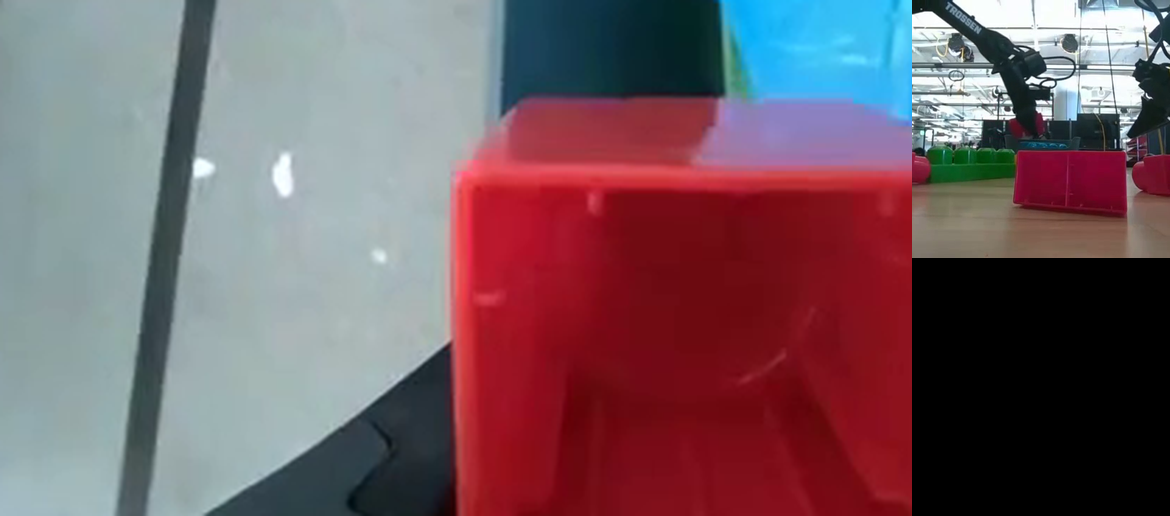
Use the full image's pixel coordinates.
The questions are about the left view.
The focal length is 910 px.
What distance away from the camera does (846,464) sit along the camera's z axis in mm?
89

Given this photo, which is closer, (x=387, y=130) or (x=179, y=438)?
(x=387, y=130)

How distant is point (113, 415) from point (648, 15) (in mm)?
1572

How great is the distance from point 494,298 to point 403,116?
1.222 metres

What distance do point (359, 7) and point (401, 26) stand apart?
8.1 centimetres

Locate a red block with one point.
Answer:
[732, 382]

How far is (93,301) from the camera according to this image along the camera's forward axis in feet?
5.320

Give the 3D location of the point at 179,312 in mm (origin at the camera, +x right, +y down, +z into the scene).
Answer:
(-422, 82, 1505)

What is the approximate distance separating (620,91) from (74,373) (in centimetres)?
164.7

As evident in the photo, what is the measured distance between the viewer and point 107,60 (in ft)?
5.254

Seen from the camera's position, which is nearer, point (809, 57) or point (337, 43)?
point (809, 57)

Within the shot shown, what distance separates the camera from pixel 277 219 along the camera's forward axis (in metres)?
1.390

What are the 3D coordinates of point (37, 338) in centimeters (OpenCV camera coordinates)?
(-71.3, 13.4, 170.3)

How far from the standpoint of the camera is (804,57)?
0.120 m

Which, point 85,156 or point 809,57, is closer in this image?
point 809,57

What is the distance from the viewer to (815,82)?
11.9 centimetres

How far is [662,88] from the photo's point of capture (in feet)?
0.558

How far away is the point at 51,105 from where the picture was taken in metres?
1.686
